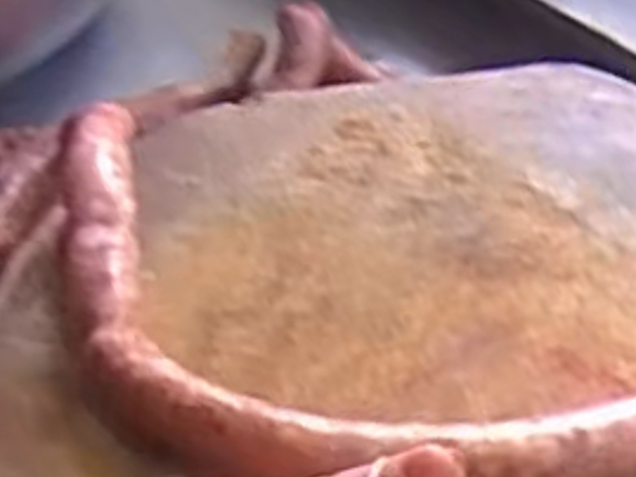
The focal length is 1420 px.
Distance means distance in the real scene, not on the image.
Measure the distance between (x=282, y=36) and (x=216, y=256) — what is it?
232 mm

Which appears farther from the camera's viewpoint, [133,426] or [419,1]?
[419,1]

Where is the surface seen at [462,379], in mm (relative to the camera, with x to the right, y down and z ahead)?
(56, 54, 546)

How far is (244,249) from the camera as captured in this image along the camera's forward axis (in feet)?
1.95

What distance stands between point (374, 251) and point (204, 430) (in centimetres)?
12.5

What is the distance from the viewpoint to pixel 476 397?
53.5cm

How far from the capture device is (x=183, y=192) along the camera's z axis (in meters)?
0.61

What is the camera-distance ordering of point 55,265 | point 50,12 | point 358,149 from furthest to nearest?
point 50,12 > point 358,149 > point 55,265

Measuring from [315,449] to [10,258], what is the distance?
0.721ft

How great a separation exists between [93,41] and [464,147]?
0.947ft

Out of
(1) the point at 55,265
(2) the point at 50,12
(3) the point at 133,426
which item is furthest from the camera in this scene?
(2) the point at 50,12

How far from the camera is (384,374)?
54.6 centimetres

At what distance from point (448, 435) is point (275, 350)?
0.09 metres

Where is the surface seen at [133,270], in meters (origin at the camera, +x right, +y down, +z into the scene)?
(-0.071, 0.012, 0.559)

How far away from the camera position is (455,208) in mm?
609

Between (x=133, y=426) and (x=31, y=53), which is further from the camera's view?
(x=31, y=53)

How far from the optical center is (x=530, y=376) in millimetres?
546

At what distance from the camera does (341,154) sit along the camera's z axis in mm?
631

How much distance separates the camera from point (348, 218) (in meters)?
0.61

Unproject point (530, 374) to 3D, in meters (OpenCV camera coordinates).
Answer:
(0.082, 0.053, 0.546)

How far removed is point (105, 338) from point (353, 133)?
16.6cm

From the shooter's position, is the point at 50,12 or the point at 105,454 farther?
the point at 50,12

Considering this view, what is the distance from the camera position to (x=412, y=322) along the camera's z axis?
0.56 m
